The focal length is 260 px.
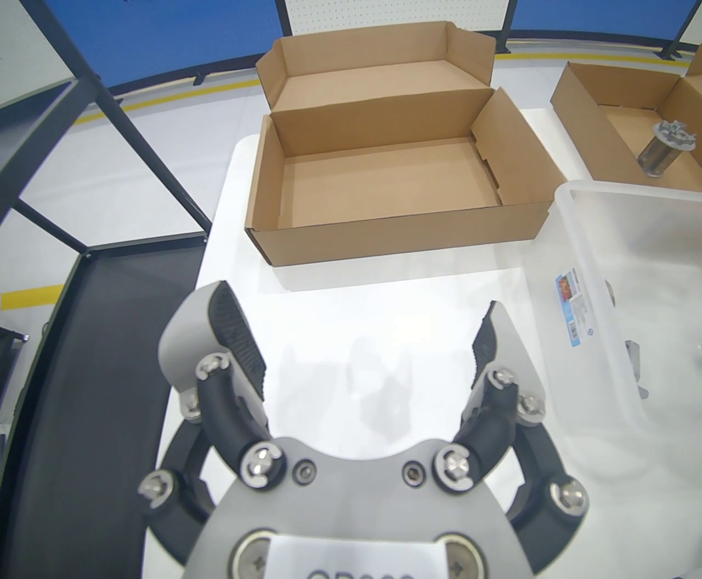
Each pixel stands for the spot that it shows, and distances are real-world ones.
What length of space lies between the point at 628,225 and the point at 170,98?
217.8 cm

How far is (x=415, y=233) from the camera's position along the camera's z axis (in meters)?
0.269

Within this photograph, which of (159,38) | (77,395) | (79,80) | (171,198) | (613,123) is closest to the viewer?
(79,80)

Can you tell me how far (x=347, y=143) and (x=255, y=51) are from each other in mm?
1677

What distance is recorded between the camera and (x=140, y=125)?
4.635 feet

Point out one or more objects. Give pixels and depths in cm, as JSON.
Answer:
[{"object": "bin", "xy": [631, 264], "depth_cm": 27.1}]

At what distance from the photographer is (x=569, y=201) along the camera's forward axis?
0.204 m

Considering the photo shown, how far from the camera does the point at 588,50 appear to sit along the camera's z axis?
148.6 centimetres

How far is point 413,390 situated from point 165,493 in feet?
0.678

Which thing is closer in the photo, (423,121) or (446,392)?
(446,392)

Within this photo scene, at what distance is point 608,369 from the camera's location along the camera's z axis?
15.6cm

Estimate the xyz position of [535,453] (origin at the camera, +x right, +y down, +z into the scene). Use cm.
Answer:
(5.4, 4.7, 7.3)

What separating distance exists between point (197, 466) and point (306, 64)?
58.9cm

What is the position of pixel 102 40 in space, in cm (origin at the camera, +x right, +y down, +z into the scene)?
(-136.7, -139.9, 125.9)

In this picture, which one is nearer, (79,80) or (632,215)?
(632,215)

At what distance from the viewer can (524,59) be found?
4.801ft

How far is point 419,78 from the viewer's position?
0.386 m

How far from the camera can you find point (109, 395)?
0.441 metres
